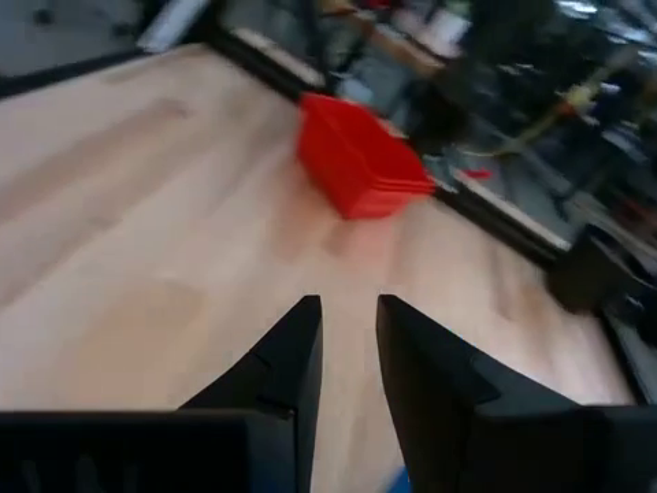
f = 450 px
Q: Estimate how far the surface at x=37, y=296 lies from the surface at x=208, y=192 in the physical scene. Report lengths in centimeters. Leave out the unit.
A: 18.4
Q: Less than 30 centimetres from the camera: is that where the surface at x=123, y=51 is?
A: no
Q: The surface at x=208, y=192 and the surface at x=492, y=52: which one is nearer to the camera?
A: surface at x=208, y=192
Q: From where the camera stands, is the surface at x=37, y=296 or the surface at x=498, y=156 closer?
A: surface at x=37, y=296
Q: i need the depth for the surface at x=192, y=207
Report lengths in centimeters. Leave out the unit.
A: 38.3
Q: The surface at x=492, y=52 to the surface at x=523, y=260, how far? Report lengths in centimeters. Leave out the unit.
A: 31.5
